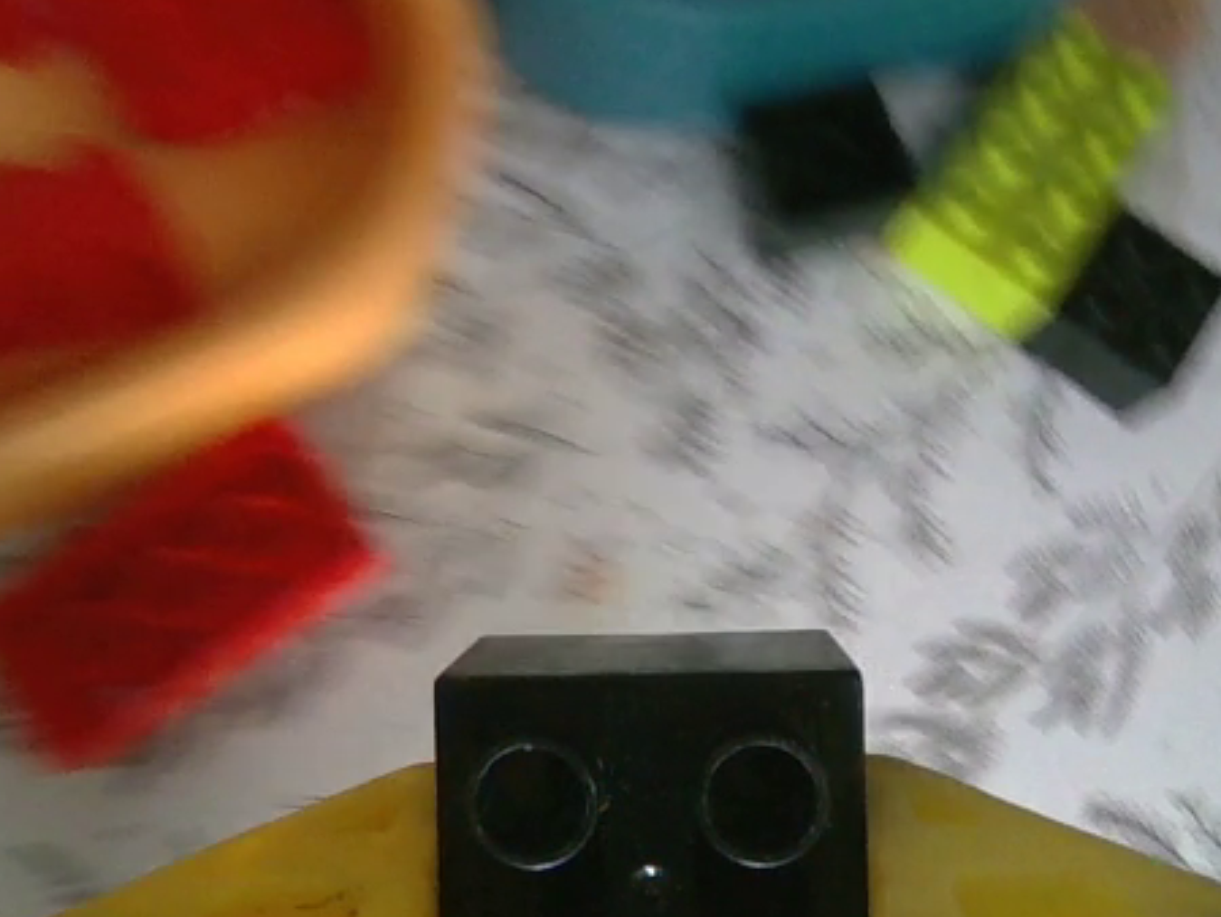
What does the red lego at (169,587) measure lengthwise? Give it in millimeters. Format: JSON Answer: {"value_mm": 65}
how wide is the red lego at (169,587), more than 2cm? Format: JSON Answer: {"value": true}
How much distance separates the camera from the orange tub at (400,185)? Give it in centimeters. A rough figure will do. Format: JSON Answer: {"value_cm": 16}
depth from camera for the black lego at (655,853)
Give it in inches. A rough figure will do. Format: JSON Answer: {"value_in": 3}
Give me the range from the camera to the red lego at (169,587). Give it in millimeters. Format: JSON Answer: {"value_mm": 183}
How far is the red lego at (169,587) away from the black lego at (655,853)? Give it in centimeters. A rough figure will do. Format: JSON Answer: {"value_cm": 14}
